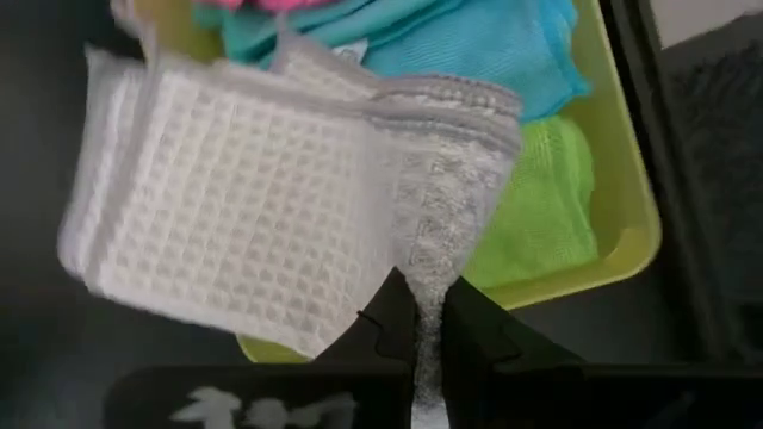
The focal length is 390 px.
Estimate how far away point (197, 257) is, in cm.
15.7
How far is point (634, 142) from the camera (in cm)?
16.1
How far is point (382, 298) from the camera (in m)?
0.082
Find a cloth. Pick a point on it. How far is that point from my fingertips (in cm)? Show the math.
Where the fingertips would meet: at (420, 283), depth ≈ 10.9 cm
Cloth: at (539, 238), depth ≈ 17.7 cm
Forward = object depth - fingertip depth = 17.7 - 10.9 = 6.8 cm
Right of the fingertips ≈ 6.1 cm
Down from the fingertips ≈ -0.9 cm
Total distance = √(forward² + right² + down²) = √(6.8² + 6.1² + (-0.9)²) = 9.2 cm
